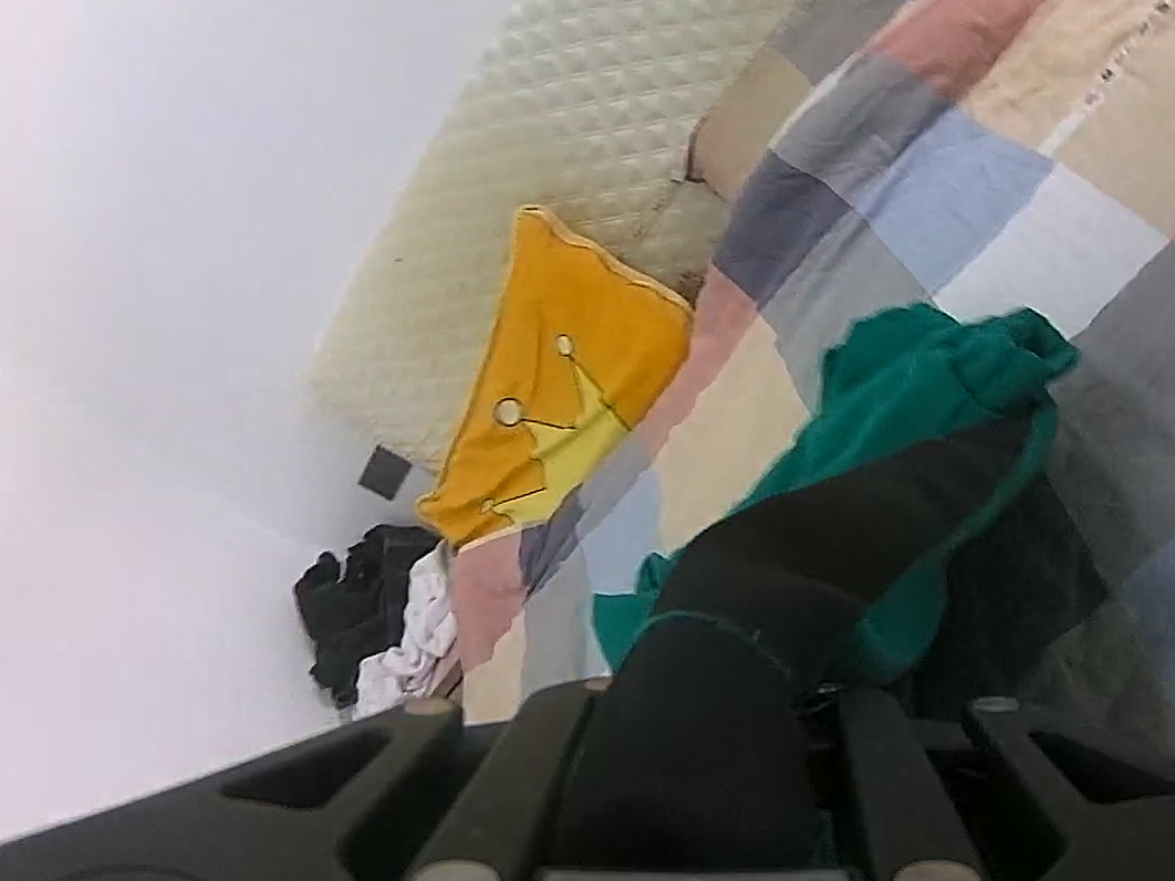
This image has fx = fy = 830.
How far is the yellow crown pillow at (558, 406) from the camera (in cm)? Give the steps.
Real span ~ 45.6 cm
Endpoints: (519, 524), (610, 256)
Apparent span = sqrt((610 - 519)**2 + (524 - 256)**2) = 283 px
Depth = focal length * real span / apparent span = 830 * 45.6 / 283 = 133.7 cm
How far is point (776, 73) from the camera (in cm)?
107.6
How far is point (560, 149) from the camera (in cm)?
124.0
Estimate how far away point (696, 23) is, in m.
1.125
